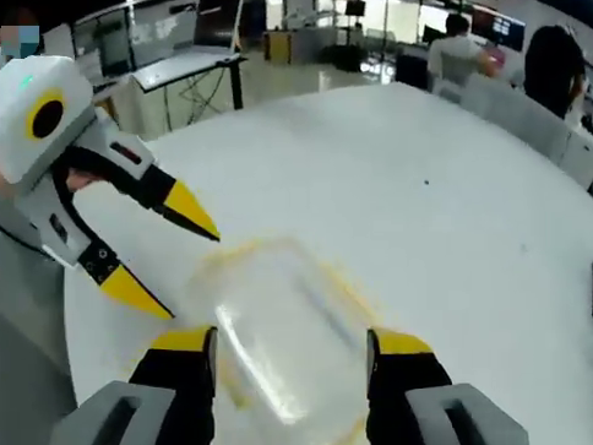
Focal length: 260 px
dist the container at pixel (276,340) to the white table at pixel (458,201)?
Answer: Estimated: 353 mm.
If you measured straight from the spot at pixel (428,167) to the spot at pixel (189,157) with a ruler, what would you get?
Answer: Roughly 464 mm.
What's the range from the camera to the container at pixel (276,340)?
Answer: About 228 mm from the camera.
